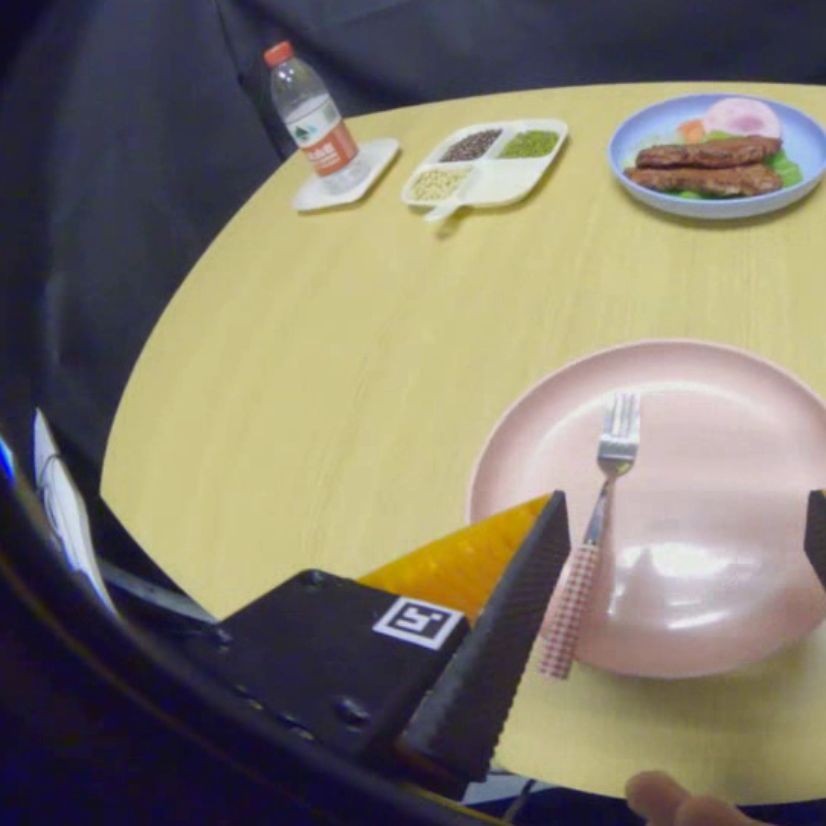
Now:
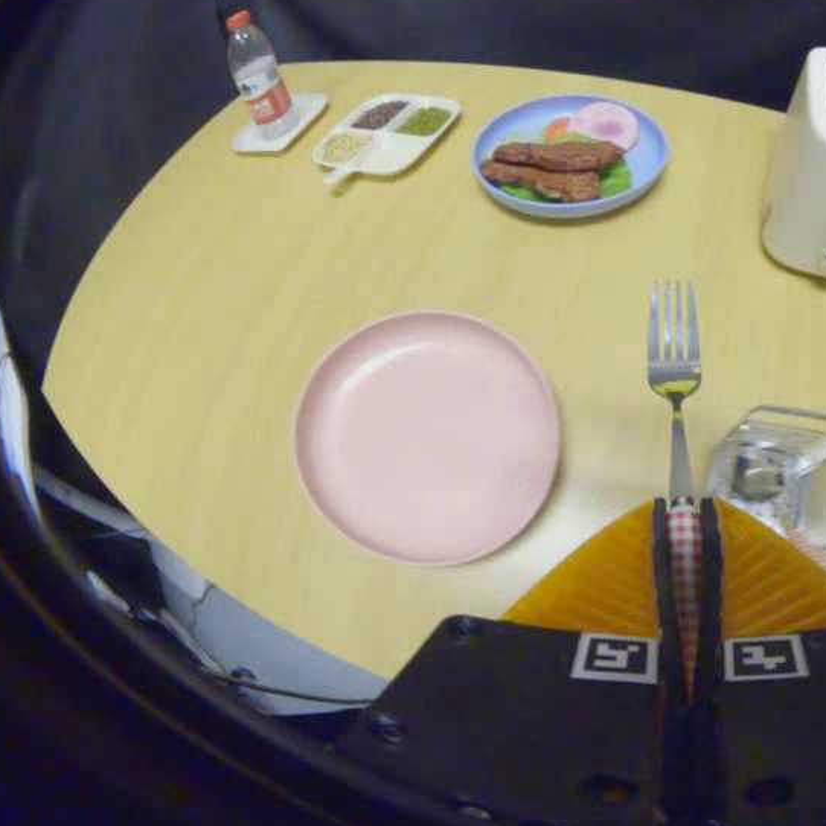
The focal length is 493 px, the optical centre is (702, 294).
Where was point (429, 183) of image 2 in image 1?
[559, 206]
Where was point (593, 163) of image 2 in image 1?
[760, 154]
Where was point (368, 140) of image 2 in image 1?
[467, 172]
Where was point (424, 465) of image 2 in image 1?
[675, 538]
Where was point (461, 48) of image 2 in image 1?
[531, 77]
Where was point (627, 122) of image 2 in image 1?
[764, 114]
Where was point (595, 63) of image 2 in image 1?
[685, 73]
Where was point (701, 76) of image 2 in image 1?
[800, 71]
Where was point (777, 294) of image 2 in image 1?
out of view
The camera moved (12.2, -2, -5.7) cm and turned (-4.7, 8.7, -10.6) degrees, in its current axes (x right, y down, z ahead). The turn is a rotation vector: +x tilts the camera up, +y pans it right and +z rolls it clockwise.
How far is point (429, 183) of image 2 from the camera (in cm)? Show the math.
Match in image 1: (559, 206)
Lens distortion: too large to triangulate
Depth by eye ≈ 45.0 cm
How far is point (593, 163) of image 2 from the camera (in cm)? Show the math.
Match in image 1: (760, 154)
Lens distortion: too large to triangulate
Depth by eye ≈ 45.3 cm
